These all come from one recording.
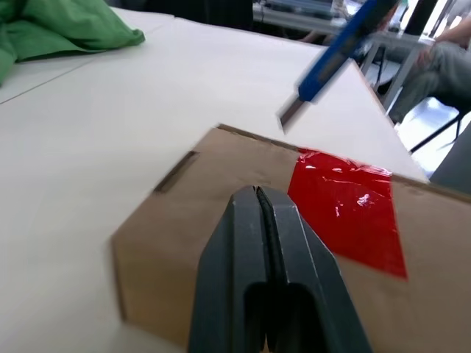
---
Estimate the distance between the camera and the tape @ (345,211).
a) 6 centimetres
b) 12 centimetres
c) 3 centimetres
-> b
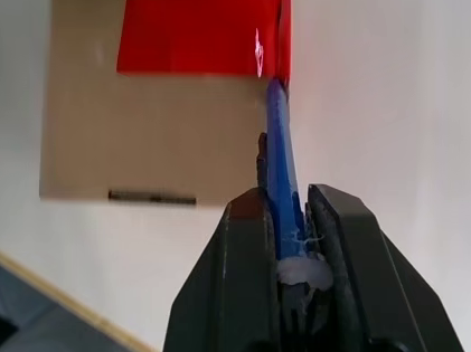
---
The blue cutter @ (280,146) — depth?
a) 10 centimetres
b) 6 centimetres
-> a
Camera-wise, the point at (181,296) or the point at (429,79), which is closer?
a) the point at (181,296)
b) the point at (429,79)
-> a
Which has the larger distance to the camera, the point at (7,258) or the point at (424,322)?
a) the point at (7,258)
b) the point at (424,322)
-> a
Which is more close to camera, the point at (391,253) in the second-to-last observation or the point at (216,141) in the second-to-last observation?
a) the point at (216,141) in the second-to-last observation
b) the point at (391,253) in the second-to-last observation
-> b
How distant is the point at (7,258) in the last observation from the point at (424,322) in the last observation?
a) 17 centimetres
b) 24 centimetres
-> b
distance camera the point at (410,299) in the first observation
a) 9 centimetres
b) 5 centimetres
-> a
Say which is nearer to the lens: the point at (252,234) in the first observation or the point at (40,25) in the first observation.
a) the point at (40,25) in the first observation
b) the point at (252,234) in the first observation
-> b
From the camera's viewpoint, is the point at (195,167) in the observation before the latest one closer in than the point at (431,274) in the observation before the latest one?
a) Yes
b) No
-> b
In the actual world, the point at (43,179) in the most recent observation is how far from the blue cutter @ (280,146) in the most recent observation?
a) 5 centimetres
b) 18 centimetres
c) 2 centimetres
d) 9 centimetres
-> d
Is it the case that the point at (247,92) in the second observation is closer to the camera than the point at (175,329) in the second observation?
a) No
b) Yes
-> a
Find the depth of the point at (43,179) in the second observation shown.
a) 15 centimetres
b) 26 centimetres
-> a
